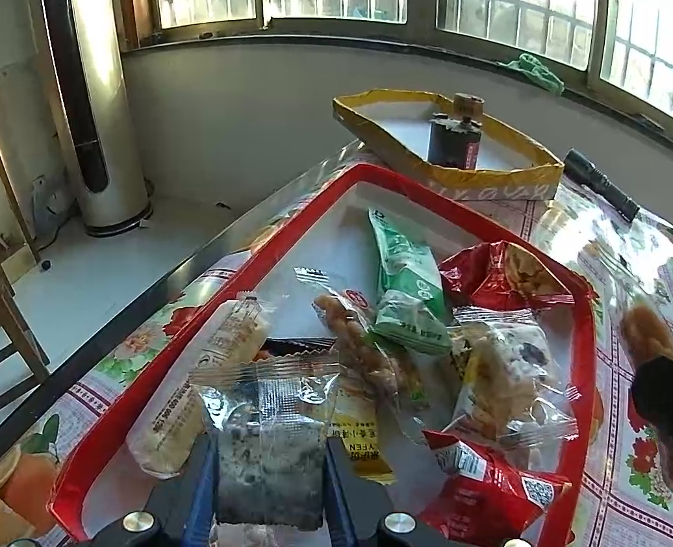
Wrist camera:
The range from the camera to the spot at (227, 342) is 16 cm.
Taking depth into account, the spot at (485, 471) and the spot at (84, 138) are 186 cm apart.
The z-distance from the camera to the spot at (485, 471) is 13 cm.
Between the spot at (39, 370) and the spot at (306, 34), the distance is 150 cm.
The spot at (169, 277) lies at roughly 32 cm from the camera.
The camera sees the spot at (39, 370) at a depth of 89 cm.
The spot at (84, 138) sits 144 cm from the camera.
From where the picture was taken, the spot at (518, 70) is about 107 cm away.
